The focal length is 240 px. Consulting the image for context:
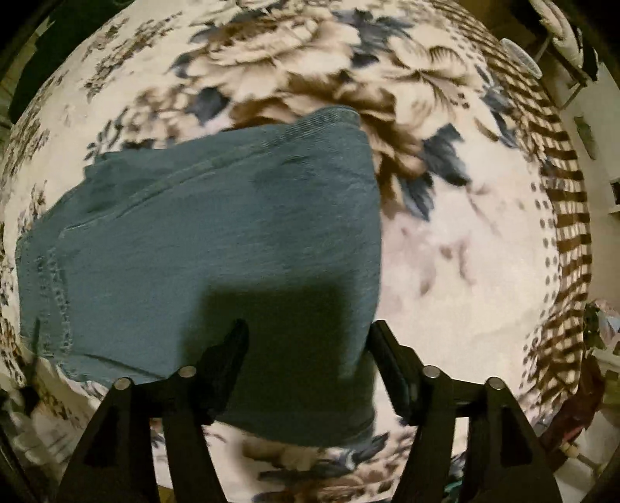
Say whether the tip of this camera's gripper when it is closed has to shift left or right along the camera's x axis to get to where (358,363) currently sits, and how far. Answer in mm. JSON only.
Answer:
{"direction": "right", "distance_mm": 27}

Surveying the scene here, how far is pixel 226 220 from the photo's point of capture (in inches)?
6.37

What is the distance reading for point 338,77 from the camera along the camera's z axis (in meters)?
0.19

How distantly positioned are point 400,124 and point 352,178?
0.350ft

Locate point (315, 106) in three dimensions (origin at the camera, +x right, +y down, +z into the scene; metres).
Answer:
(0.007, -0.143, 0.186)

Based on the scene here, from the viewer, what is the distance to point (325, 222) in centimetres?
13.8

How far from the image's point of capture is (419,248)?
0.580 feet

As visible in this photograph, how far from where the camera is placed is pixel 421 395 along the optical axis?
66 mm

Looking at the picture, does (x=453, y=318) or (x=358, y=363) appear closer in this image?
(x=358, y=363)

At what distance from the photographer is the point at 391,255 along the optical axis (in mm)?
178

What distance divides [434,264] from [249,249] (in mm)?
144

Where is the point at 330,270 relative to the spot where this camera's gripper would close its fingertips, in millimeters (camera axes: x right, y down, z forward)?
(12, -32, 6)

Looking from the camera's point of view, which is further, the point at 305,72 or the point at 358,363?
the point at 305,72

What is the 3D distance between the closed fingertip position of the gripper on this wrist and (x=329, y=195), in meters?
0.08

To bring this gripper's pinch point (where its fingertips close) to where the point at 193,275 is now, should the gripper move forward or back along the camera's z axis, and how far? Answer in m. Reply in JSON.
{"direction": "forward", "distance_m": 0.033}

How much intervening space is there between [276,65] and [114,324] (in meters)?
0.32

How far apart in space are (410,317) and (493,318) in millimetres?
93

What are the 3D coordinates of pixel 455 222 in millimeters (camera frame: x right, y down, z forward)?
(127, -35, 175)

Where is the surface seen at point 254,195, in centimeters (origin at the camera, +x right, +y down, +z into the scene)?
(-3.6, -4.6, 15.7)

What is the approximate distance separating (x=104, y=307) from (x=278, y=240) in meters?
0.20

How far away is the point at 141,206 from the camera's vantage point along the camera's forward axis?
0.17 m

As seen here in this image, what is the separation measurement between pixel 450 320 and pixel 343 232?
0.418 feet

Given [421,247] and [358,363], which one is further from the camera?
[421,247]

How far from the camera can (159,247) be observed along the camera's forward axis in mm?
170

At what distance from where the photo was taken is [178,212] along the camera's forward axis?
16.9 centimetres
